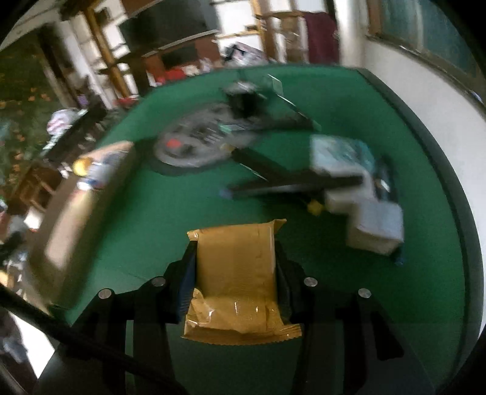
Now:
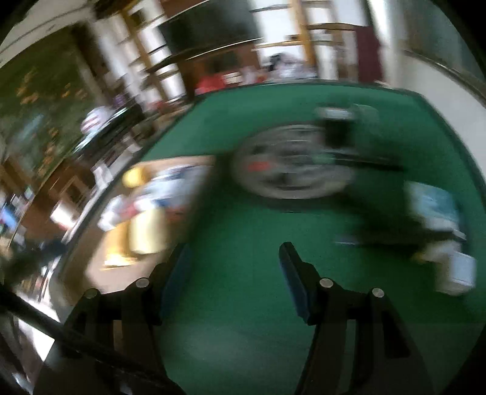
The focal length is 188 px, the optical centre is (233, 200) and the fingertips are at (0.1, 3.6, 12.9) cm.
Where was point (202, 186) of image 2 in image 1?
[121, 166]
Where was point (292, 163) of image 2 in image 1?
[201, 137]
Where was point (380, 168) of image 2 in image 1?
[288, 130]
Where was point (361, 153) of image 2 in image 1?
[263, 120]
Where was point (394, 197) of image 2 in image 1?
[298, 153]
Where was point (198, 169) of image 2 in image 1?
[122, 151]
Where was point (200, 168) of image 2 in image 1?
[124, 149]
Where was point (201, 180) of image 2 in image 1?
[121, 161]
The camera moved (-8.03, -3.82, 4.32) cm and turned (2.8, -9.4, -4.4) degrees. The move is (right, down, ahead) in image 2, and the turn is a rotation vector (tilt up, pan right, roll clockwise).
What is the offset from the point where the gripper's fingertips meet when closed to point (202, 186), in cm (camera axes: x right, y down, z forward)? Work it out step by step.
In image 1: (121, 166)
Lens distortion: too large to triangulate
Depth by eye ~ 24.7 cm
Right of the camera = (x - centre x) * depth / focal length = (202 - 233) * 24.7 / 188 = -4.1 cm
Down from the camera = (y - centre y) * depth / focal length = (186 - 200) * 24.7 / 188 = -1.8 cm
Offset = (right, down, depth) - fingertips = (-4.1, -1.8, 24.7) - (0.1, 3.6, 12.9) = (-4.2, -5.4, 11.8) cm
Would closing now pinch that exact spot? no
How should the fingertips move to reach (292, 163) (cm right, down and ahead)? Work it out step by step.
In image 1: (201, 137)
Lens distortion: too large to triangulate
Depth by eye ~ 25.5 cm
Right of the camera ~ 8.4 cm
Down from the camera ~ -5.2 cm
Offset = (right, down, depth) - fingertips = (8.4, -5.2, 25.5) - (0.1, 3.6, 12.9) = (8.3, -8.8, 12.6) cm
Would closing now pinch that exact spot? no
